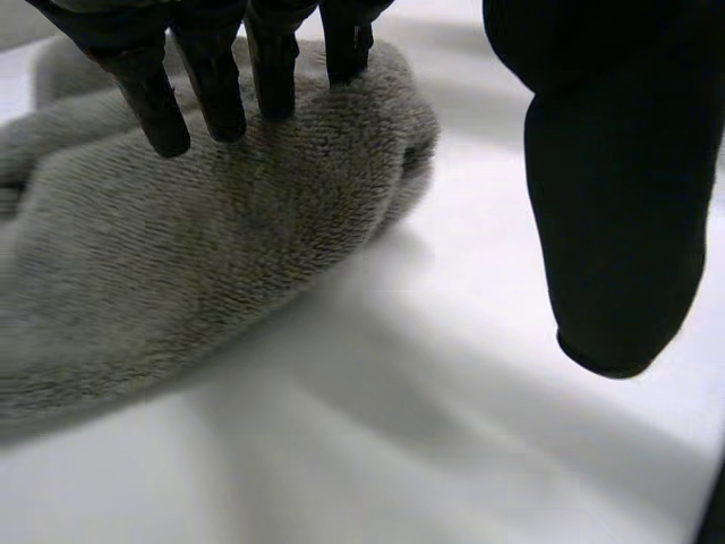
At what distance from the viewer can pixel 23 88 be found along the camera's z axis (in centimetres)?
54.9

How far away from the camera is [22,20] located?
0.654m

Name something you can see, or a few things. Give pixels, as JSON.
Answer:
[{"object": "towel", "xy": [170, 262]}]
